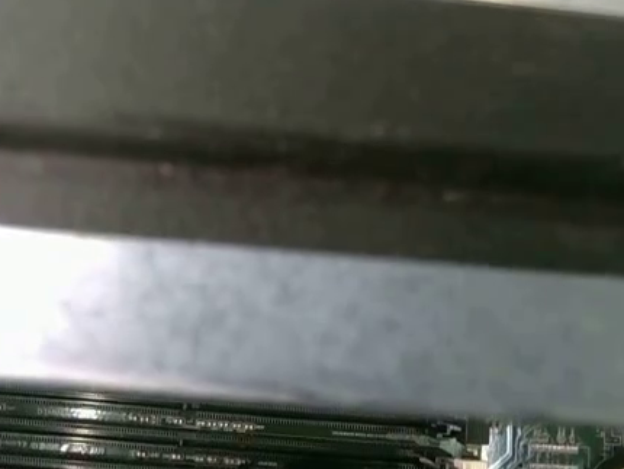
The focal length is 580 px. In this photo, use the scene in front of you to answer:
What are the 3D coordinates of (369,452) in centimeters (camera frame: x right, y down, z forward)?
(1.7, 6.3, 16.5)

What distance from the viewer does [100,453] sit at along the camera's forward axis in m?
0.158

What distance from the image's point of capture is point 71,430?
159 mm

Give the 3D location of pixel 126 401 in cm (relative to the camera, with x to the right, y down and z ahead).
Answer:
(-5.4, 4.8, 16.1)

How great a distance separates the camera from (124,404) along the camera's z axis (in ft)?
0.527

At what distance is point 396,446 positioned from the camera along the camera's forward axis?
0.533 feet

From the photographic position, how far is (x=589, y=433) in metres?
0.175

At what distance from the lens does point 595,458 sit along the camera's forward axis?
173 millimetres

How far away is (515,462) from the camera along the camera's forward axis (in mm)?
171

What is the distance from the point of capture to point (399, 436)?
0.161 metres

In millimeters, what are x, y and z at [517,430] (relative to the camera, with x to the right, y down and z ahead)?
(61, 59, 172)

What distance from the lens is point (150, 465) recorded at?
0.159m
